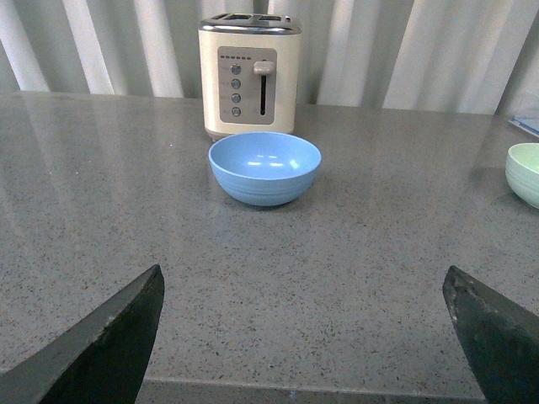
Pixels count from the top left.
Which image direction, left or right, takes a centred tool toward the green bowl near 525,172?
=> right
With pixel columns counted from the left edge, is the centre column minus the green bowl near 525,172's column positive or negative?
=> negative
